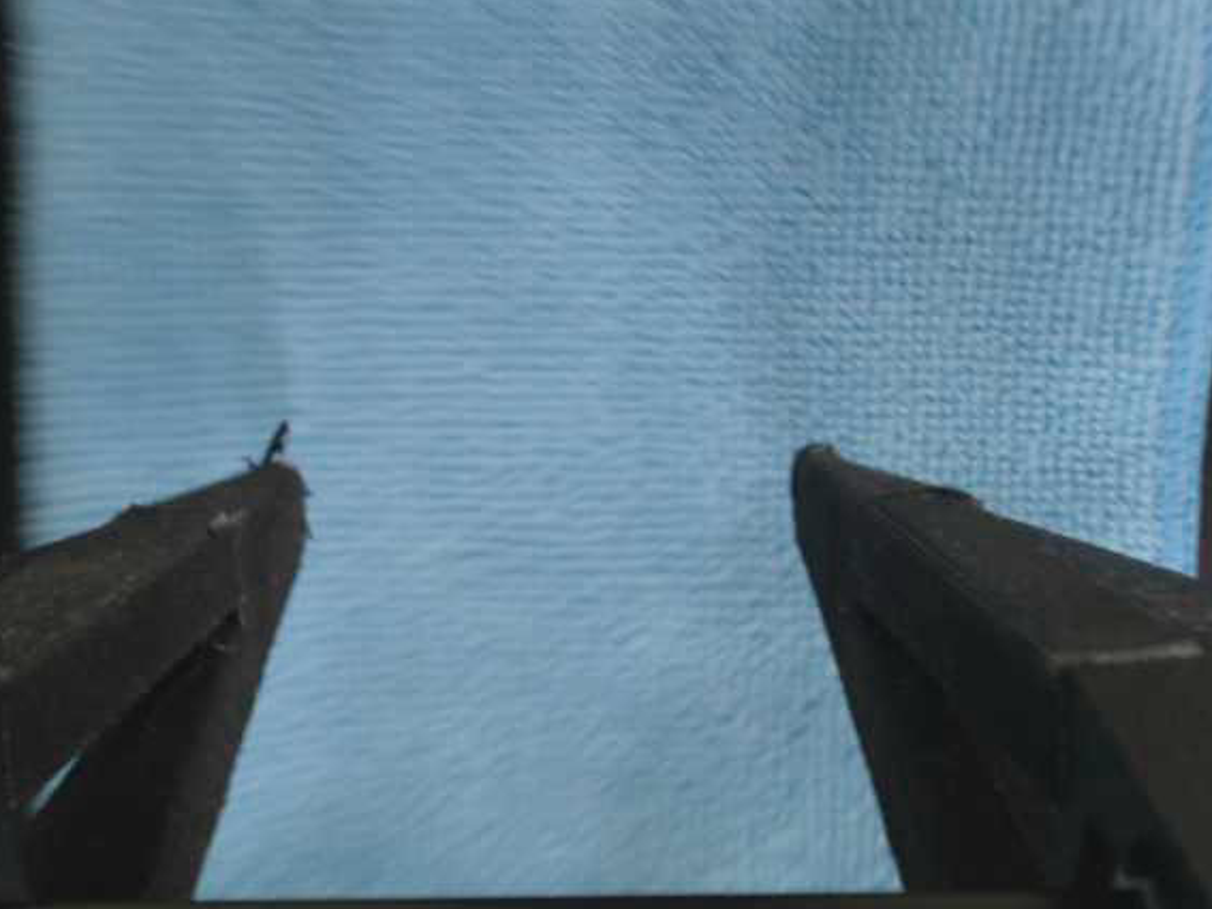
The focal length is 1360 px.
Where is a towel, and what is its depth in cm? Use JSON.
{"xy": [561, 244], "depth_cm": 18.2}
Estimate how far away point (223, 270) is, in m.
0.18
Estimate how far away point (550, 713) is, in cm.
19.1
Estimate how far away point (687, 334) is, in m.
0.18
